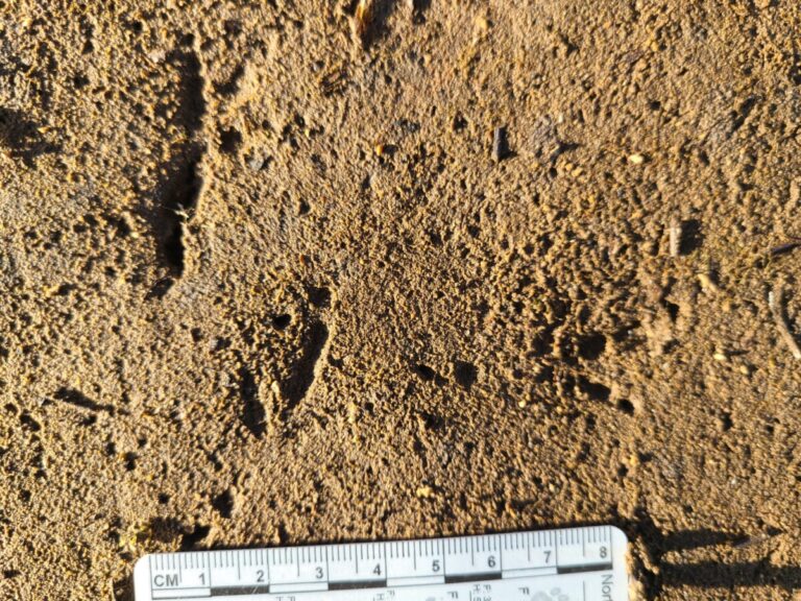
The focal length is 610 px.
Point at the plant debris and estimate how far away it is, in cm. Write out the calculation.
Location: (782, 320)
Endpoints: (772, 290), (796, 358)
Apparent size = √((796 − 772)² + (358 − 290)²) = 72 px
Real size ≈ 1.2 cm
Depth = focal length × real size ÷ apparent size = 610 × 1.2 ÷ 72 = 10.2 cm
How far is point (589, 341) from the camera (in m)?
0.11
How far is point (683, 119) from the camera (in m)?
0.10
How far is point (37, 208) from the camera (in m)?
0.11
